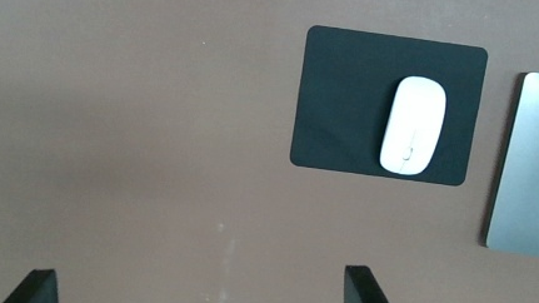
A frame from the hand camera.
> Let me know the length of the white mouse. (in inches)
4.4
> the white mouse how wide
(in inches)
2.3
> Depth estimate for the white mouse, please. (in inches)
21.6
